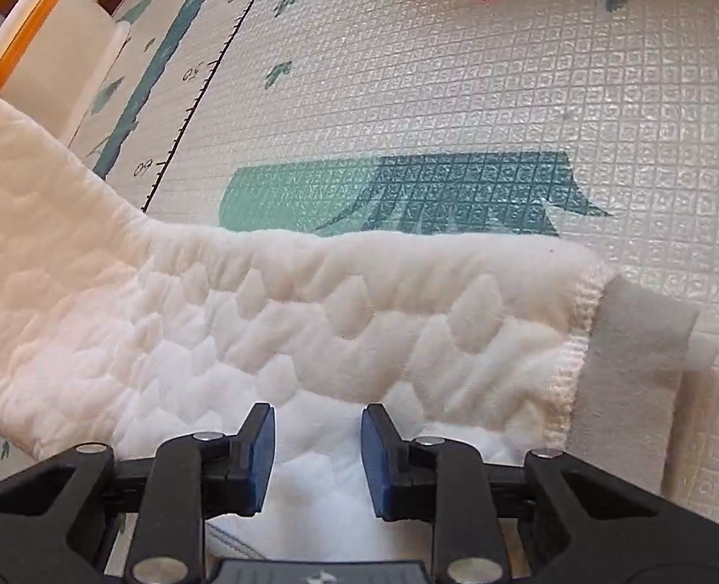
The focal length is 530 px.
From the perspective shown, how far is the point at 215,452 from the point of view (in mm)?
94

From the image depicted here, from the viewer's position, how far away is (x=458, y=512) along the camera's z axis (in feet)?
0.235

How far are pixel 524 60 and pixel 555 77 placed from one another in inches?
0.78

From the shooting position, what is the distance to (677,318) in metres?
0.113

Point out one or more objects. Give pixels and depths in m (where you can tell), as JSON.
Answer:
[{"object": "grey cuff", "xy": [637, 359], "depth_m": 0.112}, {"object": "play mat", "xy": [647, 108], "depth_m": 0.160}, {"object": "white quilted garment", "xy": [195, 308]}]

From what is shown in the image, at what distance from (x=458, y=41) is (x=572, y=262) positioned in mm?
157

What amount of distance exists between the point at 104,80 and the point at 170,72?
11.45 inches

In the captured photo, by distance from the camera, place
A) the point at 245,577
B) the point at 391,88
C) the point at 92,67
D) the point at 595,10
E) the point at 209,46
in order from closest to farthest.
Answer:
the point at 245,577, the point at 595,10, the point at 391,88, the point at 209,46, the point at 92,67

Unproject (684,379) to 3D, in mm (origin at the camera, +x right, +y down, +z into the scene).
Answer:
(85, 22, 119)

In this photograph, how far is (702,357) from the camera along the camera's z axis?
0.403 feet

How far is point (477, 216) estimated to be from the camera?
0.626 feet

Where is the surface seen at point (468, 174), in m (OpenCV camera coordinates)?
(0.042, -0.045, 0.201)

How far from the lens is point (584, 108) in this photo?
6.99 inches

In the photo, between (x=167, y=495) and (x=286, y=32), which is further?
(x=286, y=32)

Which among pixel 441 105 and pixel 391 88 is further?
pixel 391 88

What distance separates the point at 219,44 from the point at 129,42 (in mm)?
382

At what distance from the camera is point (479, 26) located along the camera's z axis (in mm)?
228

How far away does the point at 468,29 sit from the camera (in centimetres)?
23.2
